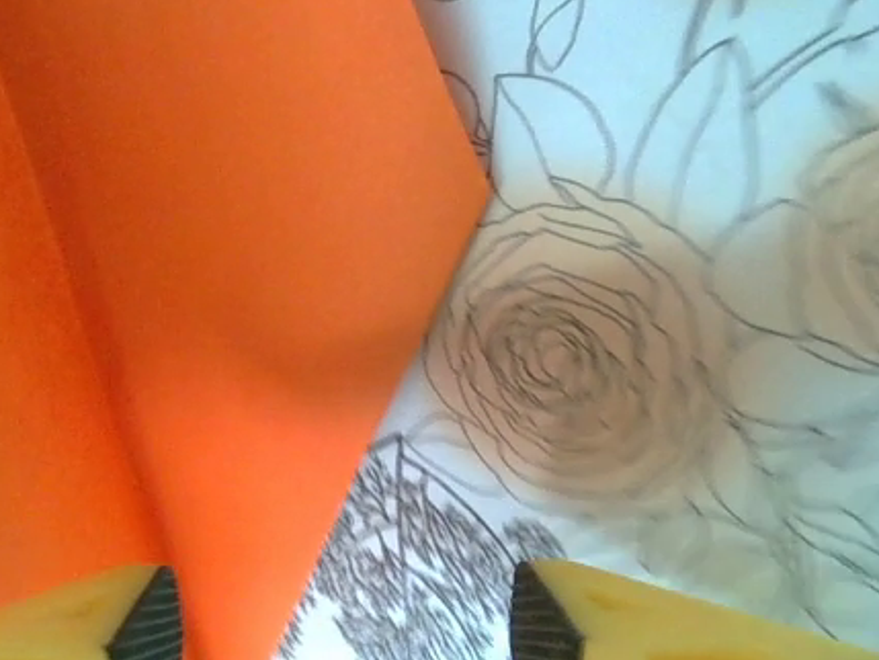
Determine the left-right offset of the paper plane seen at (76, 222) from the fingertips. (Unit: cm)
I'd say 4.5 cm left.
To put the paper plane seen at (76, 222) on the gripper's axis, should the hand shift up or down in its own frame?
Shift up.
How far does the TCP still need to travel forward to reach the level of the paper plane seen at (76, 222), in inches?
2.3 in in the pointing direction.
